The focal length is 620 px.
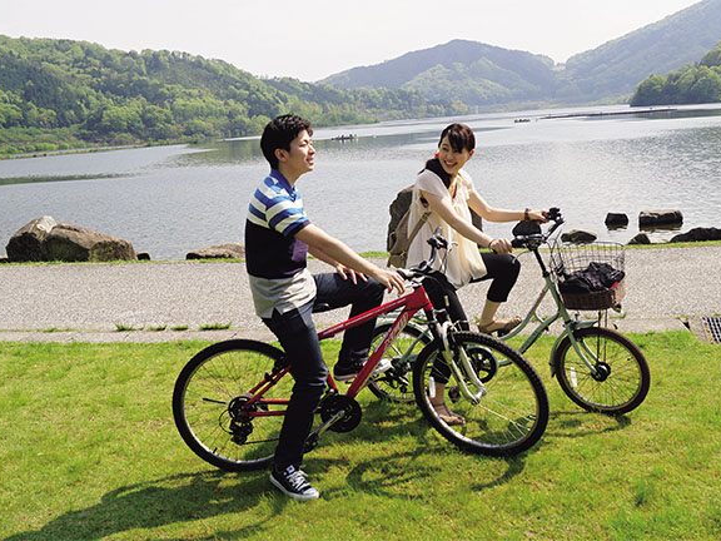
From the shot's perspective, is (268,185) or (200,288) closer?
(268,185)

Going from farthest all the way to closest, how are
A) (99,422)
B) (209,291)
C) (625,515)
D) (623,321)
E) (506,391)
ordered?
(209,291) > (623,321) > (99,422) > (506,391) > (625,515)

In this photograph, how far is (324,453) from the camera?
14.7 feet

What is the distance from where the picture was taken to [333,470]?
424 centimetres

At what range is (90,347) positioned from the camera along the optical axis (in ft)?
24.4

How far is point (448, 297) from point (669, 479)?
1849 mm

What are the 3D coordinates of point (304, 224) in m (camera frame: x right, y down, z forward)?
(-0.32, -0.26, 3.51)

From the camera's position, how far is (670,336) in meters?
6.51

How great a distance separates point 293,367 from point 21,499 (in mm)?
2059

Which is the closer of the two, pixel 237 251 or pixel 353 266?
pixel 353 266

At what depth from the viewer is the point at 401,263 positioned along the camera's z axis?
195 inches

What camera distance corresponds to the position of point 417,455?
4327 millimetres

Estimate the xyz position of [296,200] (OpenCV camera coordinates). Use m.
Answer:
(-0.39, -0.42, 3.72)

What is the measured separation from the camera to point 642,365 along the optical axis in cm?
440

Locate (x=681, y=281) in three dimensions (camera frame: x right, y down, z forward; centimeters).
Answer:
(481, 16, 917)

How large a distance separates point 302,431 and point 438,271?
152cm

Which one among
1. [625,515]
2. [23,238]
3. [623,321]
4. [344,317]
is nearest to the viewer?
[625,515]

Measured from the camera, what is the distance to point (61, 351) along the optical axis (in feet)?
23.9

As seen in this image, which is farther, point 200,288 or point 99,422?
point 200,288

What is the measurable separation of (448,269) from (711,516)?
2276mm

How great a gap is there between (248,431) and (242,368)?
0.43 metres

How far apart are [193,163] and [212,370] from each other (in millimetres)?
79105

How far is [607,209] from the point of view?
27274 millimetres
